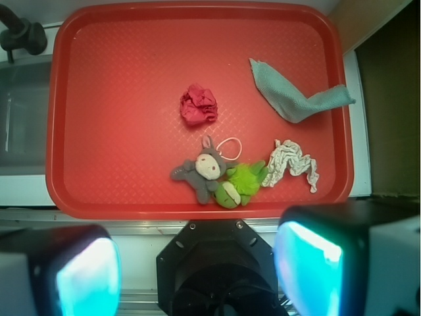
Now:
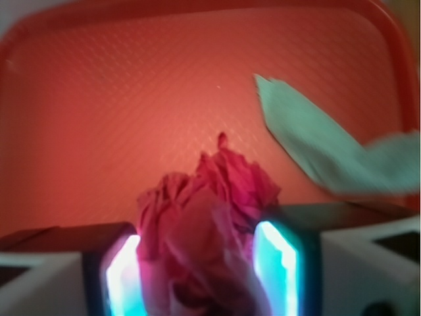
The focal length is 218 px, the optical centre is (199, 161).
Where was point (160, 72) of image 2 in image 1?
[193, 54]
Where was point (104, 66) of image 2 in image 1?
[155, 48]
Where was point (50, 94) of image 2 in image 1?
[117, 64]
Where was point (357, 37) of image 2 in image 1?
[306, 39]
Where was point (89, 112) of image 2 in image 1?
[147, 77]
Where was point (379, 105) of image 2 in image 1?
[318, 77]
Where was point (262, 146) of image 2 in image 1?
[254, 99]
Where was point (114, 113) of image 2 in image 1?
[164, 78]
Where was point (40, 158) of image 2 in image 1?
[112, 106]
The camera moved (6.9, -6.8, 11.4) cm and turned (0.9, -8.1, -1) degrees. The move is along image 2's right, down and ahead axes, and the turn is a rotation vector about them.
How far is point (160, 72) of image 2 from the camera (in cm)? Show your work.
In image 1: (193, 54)
Lens distortion: small
With the camera's turn undone = (193, 54) rotated by (-0.9, 8.1, 1) degrees = (226, 58)
Parallax in x = 226 - 160 = 66 px
Pixels from centre = 226 - 199 = 27 px
Depth = (focal length × move right - pixels from centre × move ahead) / parallax = (218 × 6.9 - 27 × 11.4) / 66 = (1504.2 - 307.8) / 66 = 1196.4 / 66 = 18.1 cm
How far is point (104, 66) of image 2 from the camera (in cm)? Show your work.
In image 1: (155, 48)
Lens distortion: small
With the camera's turn undone = (155, 48) rotated by (-0.9, 8.1, 1) degrees = (188, 54)
Parallax in x = 188 - 104 = 84 px
Pixels from centre = 188 - 199 = -11 px
Depth = (focal length × move right - pixels from centre × move ahead) / parallax = (218 × 6.9 - (-11) × 11.4) / 84 = (1504.2 - (-125.4)) / 84 = 1629.6 / 84 = 19.4 cm
